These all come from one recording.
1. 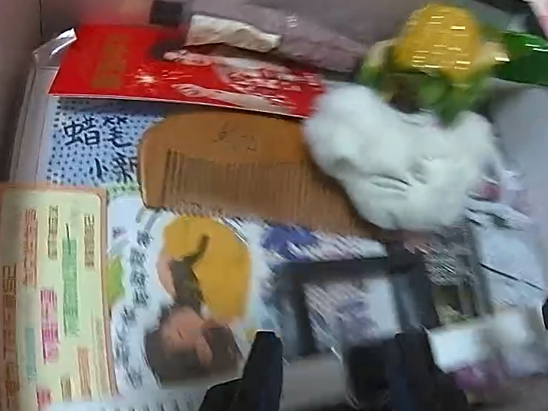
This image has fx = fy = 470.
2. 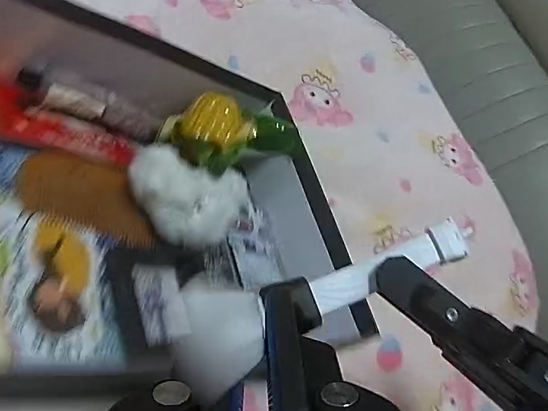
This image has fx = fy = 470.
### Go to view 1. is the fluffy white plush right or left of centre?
right

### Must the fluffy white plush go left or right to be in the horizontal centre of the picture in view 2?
right

